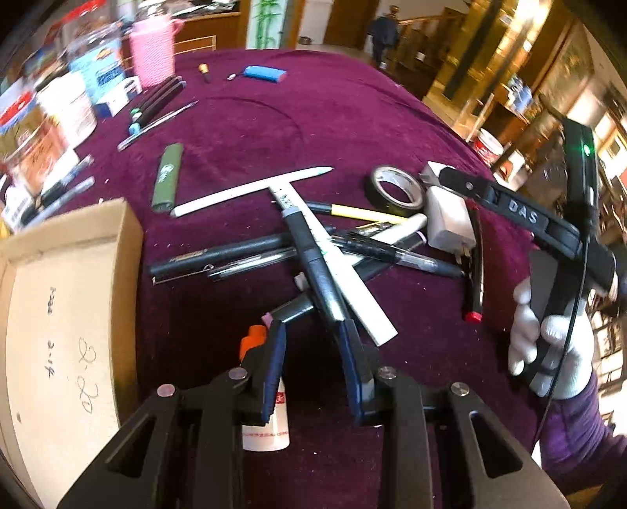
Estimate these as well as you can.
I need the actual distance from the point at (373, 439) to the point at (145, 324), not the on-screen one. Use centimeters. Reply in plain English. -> Somewhere around 16.6 cm.
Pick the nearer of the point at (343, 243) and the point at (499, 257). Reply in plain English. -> The point at (343, 243).
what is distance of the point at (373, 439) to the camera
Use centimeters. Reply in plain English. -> The camera is 12.1 cm from the point at (373, 439).
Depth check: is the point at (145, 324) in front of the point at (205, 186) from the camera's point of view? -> yes
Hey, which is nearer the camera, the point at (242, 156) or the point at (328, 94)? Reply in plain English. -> Going with the point at (242, 156).
